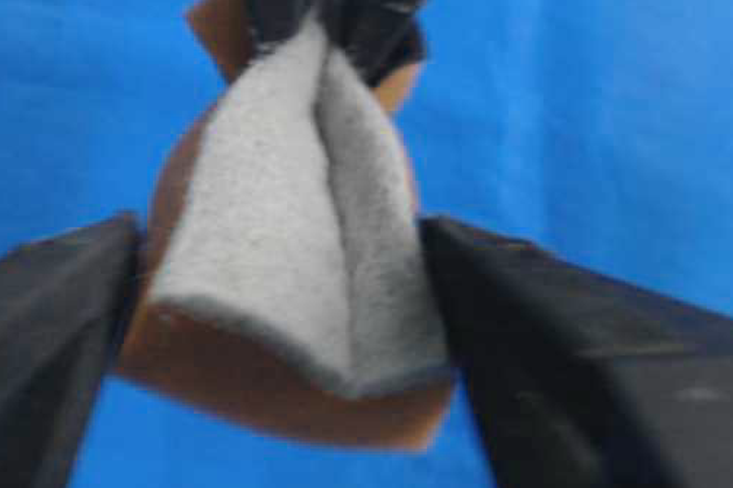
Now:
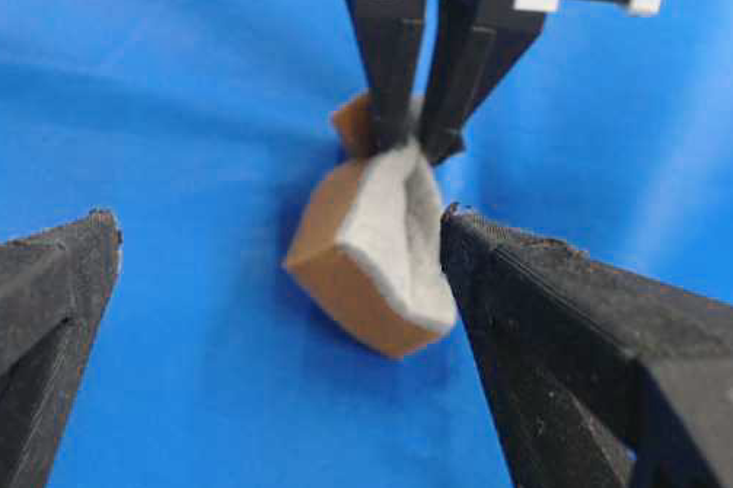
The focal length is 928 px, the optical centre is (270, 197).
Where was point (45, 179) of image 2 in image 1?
[18, 166]
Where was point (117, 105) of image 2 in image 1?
[109, 61]
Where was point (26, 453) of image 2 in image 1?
on the gripper
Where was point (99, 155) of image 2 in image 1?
[86, 131]
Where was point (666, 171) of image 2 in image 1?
out of view
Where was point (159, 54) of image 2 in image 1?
out of view
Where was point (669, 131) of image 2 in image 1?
out of view
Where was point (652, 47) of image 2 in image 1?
out of view
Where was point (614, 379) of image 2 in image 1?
on the gripper
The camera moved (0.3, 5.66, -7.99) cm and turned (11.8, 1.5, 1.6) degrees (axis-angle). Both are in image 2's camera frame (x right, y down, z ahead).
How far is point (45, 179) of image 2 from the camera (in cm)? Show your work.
Match in image 1: (18, 166)
Lens distortion: small
With the camera's turn undone = (18, 166) rotated by (-11.8, -1.5, -1.6) degrees = (-11, 367)
Disparity in y = 367 - 179 = 188 px
Pixels from centre = 367 - 197 = 170 px
Depth = (focal length · move down - pixels from centre · move ahead) / disparity = (928 · 5.66 - 170 · (-7.99)) / 188 = (5252.48 - (-1358.3)) / 188 = 6610.78 / 188 = 35.2 cm
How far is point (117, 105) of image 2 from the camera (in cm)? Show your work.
Match in image 1: (109, 61)
Lens distortion: small
With the camera's turn undone = (109, 61) rotated by (-11.8, -1.5, -1.6) degrees = (84, 258)
Disparity in y = 258 - 105 = 153 px
Pixels from centre = 258 - 197 = 61 px
Depth = (focal length · move down - pixels from centre · move ahead) / disparity = (928 · 5.66 - 61 · (-7.99)) / 153 = (5252.48 - (-487.39)) / 153 = 5739.87 / 153 = 37.5 cm
